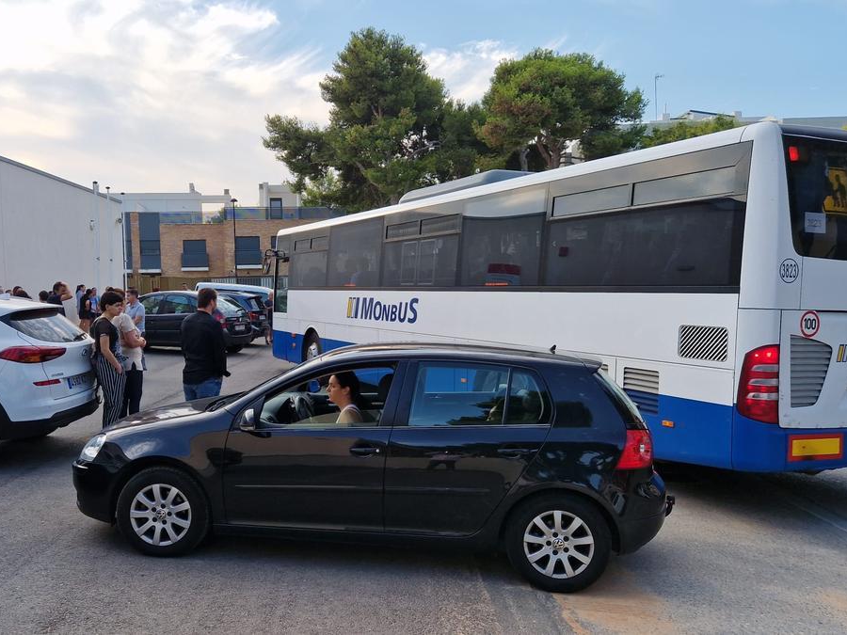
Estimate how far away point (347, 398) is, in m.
4.89
